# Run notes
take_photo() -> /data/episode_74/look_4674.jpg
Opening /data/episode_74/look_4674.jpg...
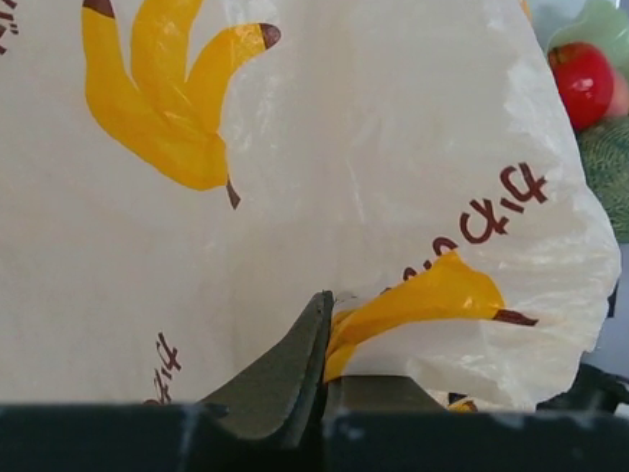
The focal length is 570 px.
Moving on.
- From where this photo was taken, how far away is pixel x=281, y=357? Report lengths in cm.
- Approximately 9.9 cm.
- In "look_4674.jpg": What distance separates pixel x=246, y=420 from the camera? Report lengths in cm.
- The camera is 7.0 cm from pixel x=246, y=420.
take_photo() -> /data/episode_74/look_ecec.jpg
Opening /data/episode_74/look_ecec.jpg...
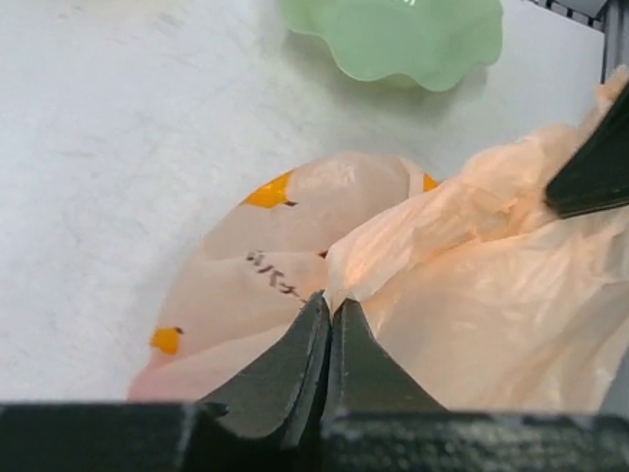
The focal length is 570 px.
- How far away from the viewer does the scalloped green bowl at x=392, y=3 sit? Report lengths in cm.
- Depth: 60.8 cm.
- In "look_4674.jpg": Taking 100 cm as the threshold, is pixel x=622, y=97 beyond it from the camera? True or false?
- False
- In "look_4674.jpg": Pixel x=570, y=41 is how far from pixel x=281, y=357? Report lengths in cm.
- roughly 56.8 cm
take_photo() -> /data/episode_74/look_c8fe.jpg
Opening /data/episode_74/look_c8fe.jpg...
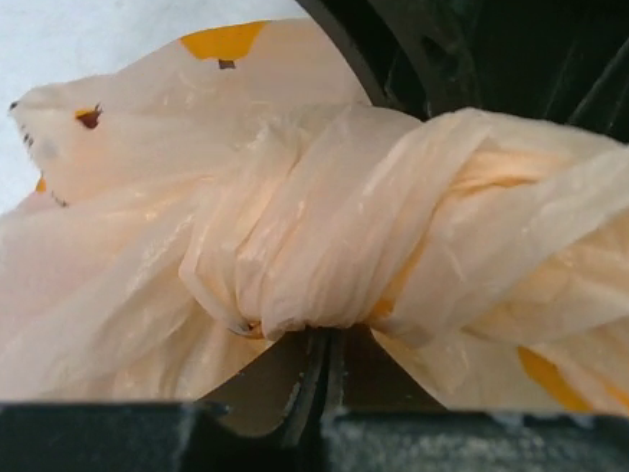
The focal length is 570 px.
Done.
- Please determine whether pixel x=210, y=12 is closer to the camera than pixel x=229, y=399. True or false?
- False
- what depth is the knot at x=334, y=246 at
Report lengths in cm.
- 11.1 cm.
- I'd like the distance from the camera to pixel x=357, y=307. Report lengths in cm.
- 11.2 cm from the camera.
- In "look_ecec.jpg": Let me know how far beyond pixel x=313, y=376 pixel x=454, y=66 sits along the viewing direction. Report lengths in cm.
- 46.2 cm behind.
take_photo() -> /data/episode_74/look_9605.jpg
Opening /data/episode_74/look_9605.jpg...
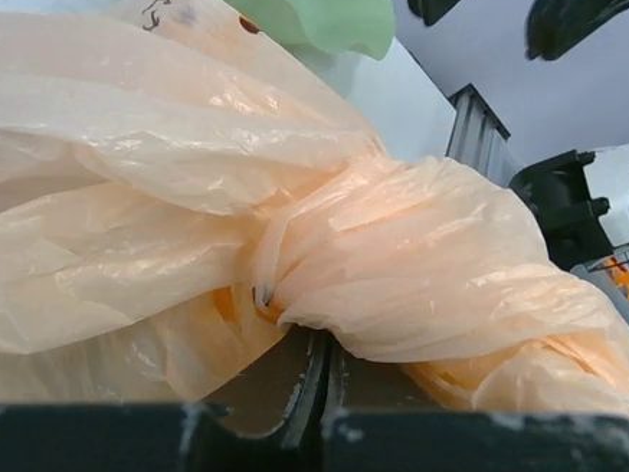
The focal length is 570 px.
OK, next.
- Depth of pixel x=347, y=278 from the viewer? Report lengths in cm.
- It's 10.3 cm away.
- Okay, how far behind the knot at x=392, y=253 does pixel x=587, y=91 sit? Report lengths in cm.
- 57.2 cm farther.
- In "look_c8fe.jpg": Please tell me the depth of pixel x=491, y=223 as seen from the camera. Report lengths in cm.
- It's 11.0 cm away.
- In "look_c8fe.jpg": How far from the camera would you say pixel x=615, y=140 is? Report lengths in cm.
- The depth is 12.8 cm.
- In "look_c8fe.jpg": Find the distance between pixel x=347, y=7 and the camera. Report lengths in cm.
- Roughly 13.1 cm.
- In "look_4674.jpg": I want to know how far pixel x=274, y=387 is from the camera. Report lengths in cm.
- The depth is 8.5 cm.
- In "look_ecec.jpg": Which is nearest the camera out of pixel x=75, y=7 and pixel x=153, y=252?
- Pixel x=153, y=252 is nearer.
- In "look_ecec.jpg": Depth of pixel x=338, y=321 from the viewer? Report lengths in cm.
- The depth is 12.1 cm.
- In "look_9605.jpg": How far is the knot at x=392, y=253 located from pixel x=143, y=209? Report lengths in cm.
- Around 5.2 cm.
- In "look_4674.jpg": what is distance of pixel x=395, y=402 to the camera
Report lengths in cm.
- 7.8 cm.
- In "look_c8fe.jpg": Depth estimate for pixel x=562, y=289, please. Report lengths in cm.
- I'd estimate 11.0 cm.
